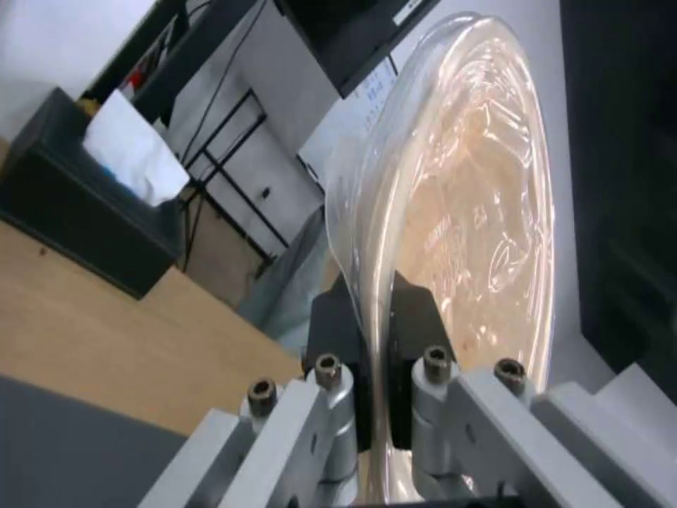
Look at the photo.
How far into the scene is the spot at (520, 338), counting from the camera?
7.7 inches
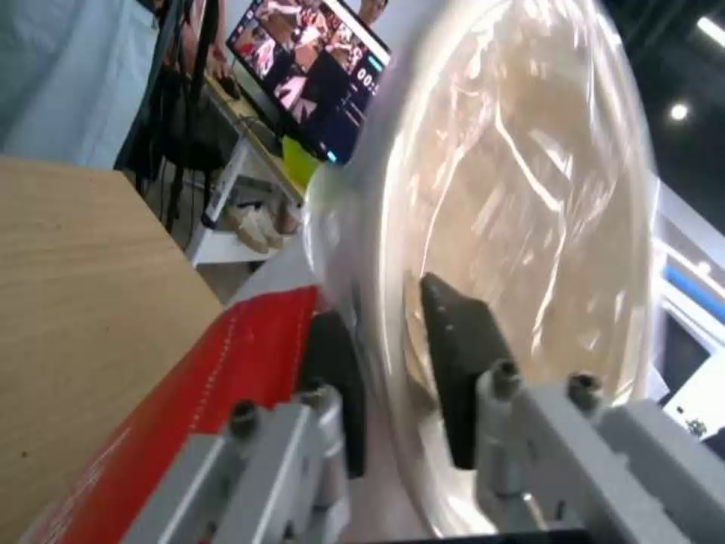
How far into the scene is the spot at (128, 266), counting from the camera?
18.3 inches
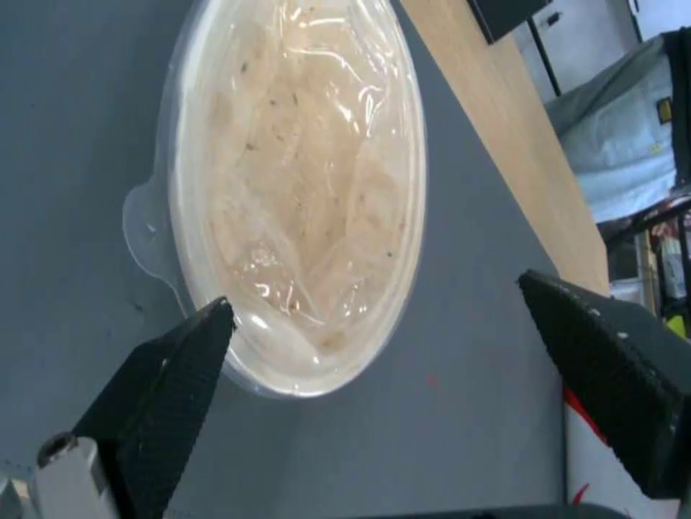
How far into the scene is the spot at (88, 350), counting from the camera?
6.1 inches
